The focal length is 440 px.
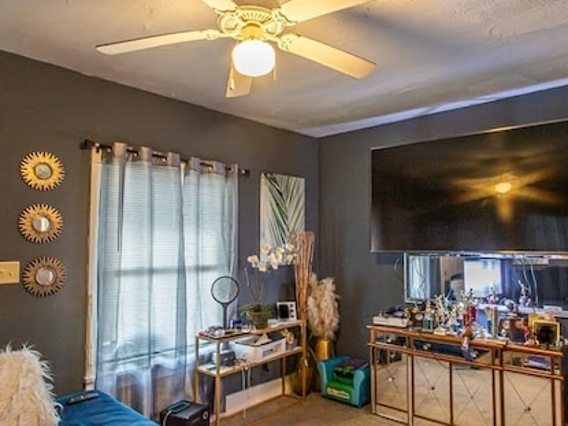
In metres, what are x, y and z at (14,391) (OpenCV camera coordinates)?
(-1.25, 0.83, 2.08)

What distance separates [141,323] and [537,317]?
2.68 metres

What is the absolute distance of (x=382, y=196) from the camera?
12.4 feet

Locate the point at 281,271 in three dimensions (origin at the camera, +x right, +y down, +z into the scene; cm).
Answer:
(-2, 55, 409)

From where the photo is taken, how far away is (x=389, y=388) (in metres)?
3.42

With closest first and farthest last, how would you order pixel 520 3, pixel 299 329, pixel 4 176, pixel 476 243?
pixel 520 3 → pixel 4 176 → pixel 476 243 → pixel 299 329

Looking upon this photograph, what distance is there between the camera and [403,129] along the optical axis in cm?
396

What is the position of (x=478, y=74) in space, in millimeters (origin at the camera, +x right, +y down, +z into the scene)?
(1292, -916, 2854)

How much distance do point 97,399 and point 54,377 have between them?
388 mm

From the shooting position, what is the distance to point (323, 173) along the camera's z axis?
4.55 metres

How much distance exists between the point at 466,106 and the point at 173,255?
261 centimetres

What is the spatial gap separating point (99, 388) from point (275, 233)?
1896mm

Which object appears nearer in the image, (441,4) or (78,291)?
(441,4)

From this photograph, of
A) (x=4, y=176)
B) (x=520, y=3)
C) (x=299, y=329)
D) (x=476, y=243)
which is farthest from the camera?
(x=299, y=329)

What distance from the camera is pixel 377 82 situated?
3025 millimetres

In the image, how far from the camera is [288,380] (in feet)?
13.2

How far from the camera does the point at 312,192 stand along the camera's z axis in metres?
4.51

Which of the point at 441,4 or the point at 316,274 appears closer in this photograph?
the point at 441,4

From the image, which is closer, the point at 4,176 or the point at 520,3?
the point at 520,3

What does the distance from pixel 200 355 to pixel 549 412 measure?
2416 millimetres

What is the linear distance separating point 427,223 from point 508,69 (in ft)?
4.17

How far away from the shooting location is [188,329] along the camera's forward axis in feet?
10.8

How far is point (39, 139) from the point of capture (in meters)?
2.72
